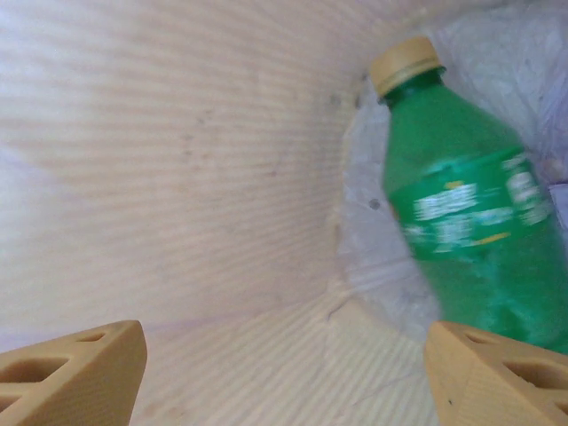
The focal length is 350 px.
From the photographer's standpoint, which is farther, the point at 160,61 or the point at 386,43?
the point at 386,43

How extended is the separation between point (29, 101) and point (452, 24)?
192 mm

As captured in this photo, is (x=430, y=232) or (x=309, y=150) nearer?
(x=430, y=232)

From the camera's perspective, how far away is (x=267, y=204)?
0.173 m

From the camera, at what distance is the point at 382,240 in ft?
0.733

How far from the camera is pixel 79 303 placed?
10.7 cm

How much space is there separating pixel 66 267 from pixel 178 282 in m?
0.043

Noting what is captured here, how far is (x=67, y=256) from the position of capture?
102mm

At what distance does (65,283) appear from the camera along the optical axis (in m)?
0.102

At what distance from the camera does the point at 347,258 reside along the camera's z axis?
0.797 ft

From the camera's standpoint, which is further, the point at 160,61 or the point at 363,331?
the point at 363,331

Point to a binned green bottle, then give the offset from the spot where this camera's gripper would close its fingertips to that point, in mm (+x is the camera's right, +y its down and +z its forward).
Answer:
(461,231), offset (71, -26, 44)

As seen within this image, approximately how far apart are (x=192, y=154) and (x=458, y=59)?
14.8 cm

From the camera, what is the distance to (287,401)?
170mm

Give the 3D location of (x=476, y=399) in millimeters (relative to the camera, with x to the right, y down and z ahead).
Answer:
(40, 39, 71)

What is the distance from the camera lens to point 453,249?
0.466ft

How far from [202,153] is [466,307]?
12.9cm

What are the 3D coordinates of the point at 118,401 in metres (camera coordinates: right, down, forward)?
(-0.038, 0.045, 0.081)
